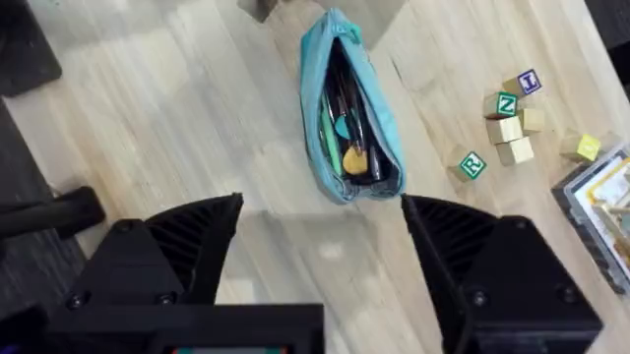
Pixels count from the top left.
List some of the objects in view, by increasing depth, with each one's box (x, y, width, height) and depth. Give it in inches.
1. black pen: [339, 77, 27, 74], 17.1 in
2. blue pencil case: [300, 9, 106, 195], 17.3 in
3. green pen: [321, 92, 22, 84], 17.6 in
4. wooden letter block: [448, 146, 39, 36], 18.3 in
5. wooden letter block: [483, 91, 35, 28], 18.7 in
6. wooden letter block: [486, 116, 37, 29], 18.7 in
7. wooden letter block: [496, 137, 38, 29], 18.8 in
8. wooden letter block: [518, 108, 26, 27], 19.0 in
9. wooden letter block: [503, 69, 39, 28], 19.0 in
10. wooden letter block: [560, 134, 41, 28], 19.4 in
11. clear plastic box: [551, 145, 79, 150], 19.7 in
12. wooden letter block: [599, 131, 25, 23], 20.9 in

